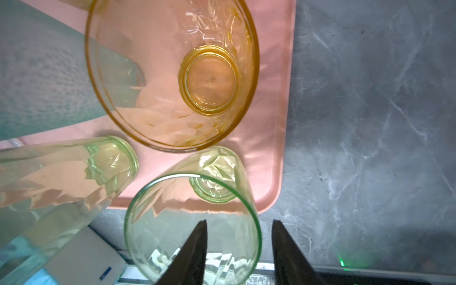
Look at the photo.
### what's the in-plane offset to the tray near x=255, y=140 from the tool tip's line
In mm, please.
right 21 millimeters, then up 7 millimeters

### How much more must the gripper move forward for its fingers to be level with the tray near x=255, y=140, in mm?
93 millimeters

